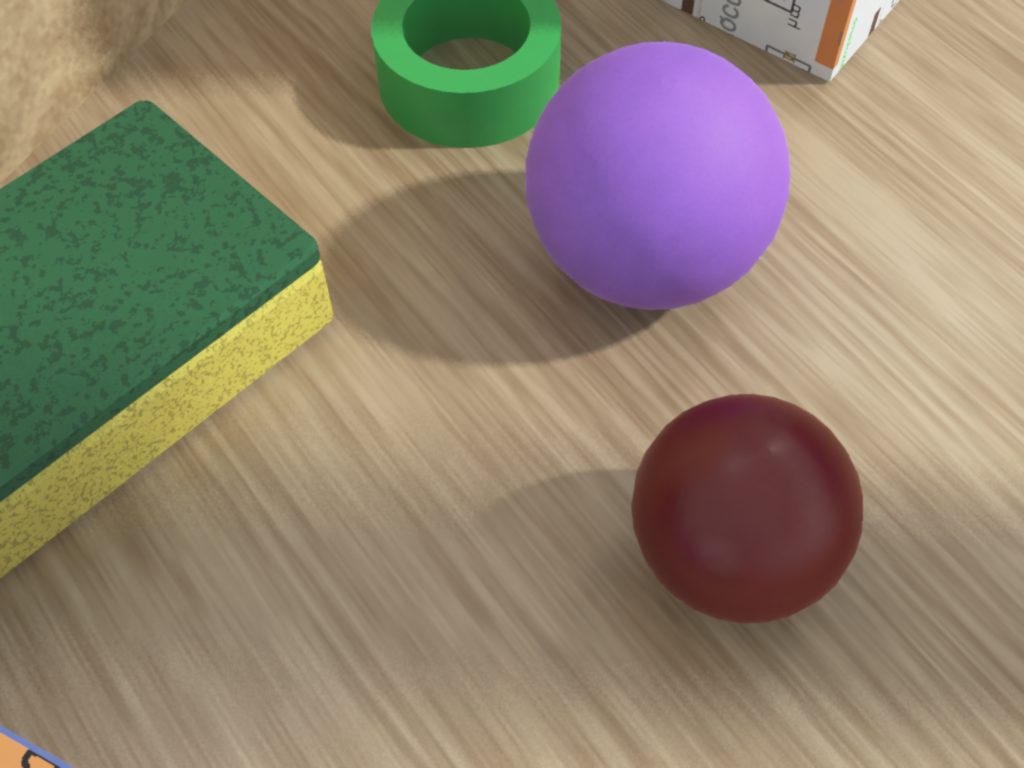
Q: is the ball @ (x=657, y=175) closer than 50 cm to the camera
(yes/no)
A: yes
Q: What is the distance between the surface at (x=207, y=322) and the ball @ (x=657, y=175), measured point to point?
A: about 9.4 cm
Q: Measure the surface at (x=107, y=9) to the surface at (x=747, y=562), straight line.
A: about 21.5 cm
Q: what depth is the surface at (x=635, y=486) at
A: about 22.8 cm
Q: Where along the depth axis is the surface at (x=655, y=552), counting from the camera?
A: about 22.1 cm
